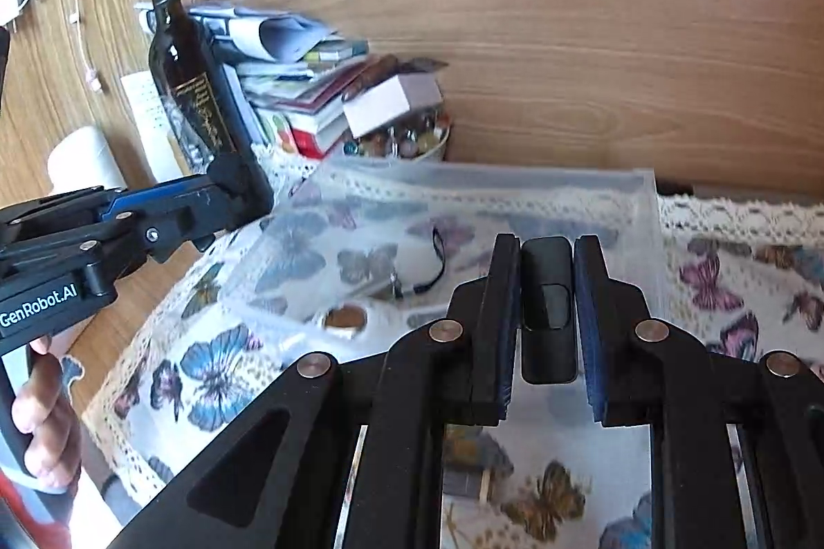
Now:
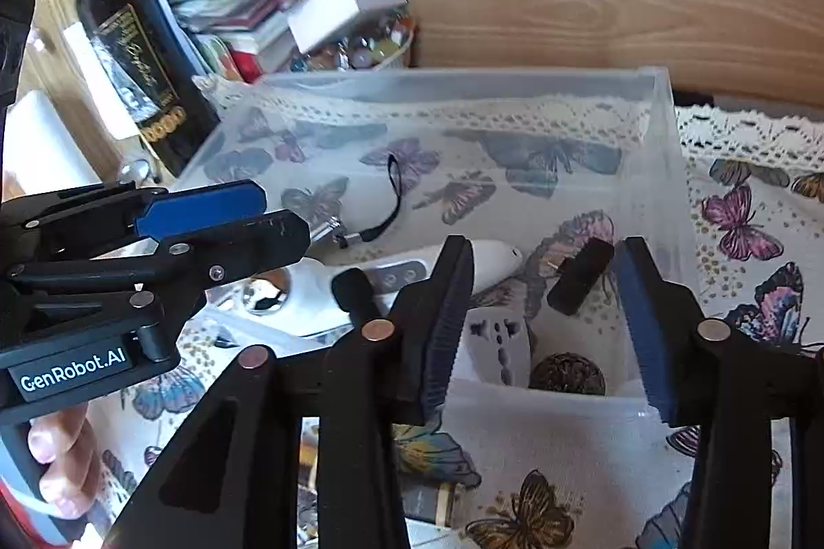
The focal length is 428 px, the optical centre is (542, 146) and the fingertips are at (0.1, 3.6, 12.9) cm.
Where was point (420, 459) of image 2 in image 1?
[466, 454]
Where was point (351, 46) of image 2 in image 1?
[398, 137]
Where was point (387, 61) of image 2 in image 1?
[429, 153]
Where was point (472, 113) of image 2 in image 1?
[500, 199]
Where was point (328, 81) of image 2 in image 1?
[378, 164]
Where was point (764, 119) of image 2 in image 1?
[731, 204]
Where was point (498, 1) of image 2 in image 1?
[521, 106]
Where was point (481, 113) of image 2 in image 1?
[507, 199]
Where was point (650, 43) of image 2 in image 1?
[643, 144]
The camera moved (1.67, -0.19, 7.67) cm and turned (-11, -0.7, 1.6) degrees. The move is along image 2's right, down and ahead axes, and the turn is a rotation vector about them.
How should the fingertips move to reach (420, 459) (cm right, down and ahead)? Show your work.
In image 1: (466, 454)
Lens distortion: noticeable, but triangulation still works here
Corrected for the turn = (466, 454) rotated by (11, 0.7, -1.6) degrees = (486, 344)
Parallax in y = 344 - 459 = -115 px
Pixels from centre = 344 - 146 = 198 px
Depth = (focal length * move down - pixels from centre * move ahead) / parallax = (428 * (-0.19) - 198 * 7.67) / (-115) = (-81.32 - 1518.66) / (-115) = -1599.98 / (-115) = 13.9 cm
Right of the camera ~ -5.1 cm
Down from the camera ~ 13.2 cm
Offset = (right, down, depth) - fingertips = (-5.1, 13.2, 13.9) - (0.1, 3.6, 12.9) = (-5.2, 9.6, 1.0) cm
Between the fingers? no
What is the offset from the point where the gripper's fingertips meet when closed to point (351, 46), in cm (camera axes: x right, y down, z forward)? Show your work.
In image 1: (398, 137)
Lens distortion: too large to triangulate
Depth ~ 30.1 cm
Right of the camera ~ -14.7 cm
Down from the camera ~ -7.7 cm
Offset = (right, down, depth) - fingertips = (-14.7, -7.7, 30.1) - (0.1, 3.6, 12.9) = (-14.8, -11.3, 17.2) cm
Between the fingers? no
